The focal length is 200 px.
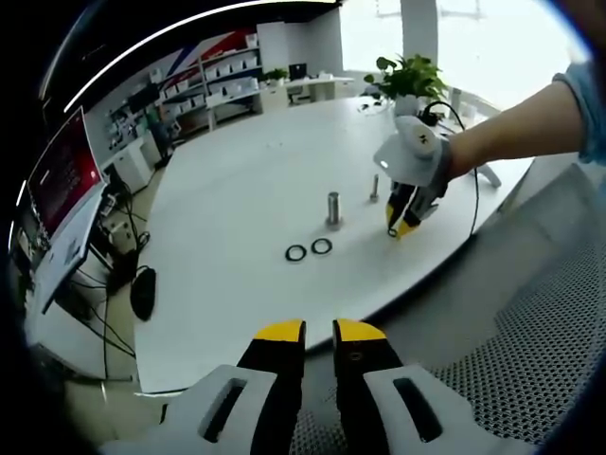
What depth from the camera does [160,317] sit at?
251 millimetres

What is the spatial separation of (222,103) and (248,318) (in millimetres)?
3014

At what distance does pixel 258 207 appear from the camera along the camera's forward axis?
416mm

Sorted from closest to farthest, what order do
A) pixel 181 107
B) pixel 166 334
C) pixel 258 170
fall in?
1. pixel 166 334
2. pixel 258 170
3. pixel 181 107

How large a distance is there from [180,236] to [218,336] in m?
0.26

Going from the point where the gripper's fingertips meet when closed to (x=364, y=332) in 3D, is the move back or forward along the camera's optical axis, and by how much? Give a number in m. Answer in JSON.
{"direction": "back", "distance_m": 0.035}

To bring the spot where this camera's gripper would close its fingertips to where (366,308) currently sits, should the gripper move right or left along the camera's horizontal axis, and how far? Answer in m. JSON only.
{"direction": "right", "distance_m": 0.072}

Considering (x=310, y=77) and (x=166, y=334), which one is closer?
(x=166, y=334)

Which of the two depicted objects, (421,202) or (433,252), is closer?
(421,202)

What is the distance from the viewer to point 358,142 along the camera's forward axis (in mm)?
602

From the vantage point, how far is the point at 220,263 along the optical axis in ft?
1.06

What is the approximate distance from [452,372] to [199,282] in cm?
41.5

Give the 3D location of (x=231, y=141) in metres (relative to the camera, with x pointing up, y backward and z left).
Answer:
(0.382, -0.748, 0.361)

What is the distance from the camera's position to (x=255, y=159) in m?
0.58

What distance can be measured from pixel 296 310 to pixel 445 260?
0.25m

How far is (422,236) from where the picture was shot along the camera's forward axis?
0.32m

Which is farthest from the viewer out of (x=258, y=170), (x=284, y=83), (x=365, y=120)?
(x=284, y=83)

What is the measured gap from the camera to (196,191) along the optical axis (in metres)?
0.50

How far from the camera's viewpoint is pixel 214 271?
312 mm

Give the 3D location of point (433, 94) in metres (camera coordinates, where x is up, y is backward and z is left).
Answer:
(0.682, -0.700, -0.589)

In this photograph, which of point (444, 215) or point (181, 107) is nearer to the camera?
point (444, 215)

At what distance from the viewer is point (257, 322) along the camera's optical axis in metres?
0.25

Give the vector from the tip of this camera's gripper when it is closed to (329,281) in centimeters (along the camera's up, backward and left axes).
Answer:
(-2.3, -16.2, -2.4)

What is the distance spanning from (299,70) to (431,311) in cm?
404.3

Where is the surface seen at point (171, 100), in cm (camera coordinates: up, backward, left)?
(337.1, -332.4, 370.6)

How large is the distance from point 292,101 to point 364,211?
14.737 ft

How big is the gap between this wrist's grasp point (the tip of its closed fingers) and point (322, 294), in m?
0.16
